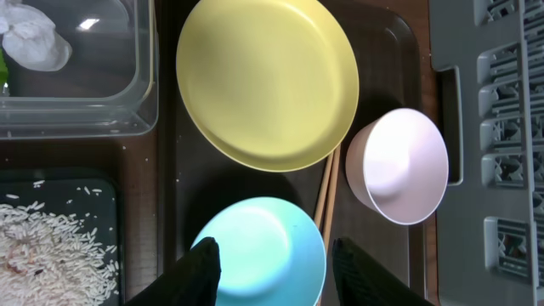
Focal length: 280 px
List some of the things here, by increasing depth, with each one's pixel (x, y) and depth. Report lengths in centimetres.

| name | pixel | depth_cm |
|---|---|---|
| white plastic bag | [31, 39] | 17.3 |
| white rice | [44, 259] | 19.8 |
| black tray | [88, 194] | 21.7 |
| clear plastic container | [108, 85] | 22.4 |
| brown serving tray | [129, 163] | 22.9 |
| brown serving tray | [198, 181] | 24.9 |
| light blue bowl | [272, 253] | 27.0 |
| yellow plate | [273, 85] | 28.1 |
| wooden chopsticks | [325, 209] | 29.9 |
| gray plastic crate | [490, 216] | 30.5 |
| pink cup | [397, 166] | 33.2 |

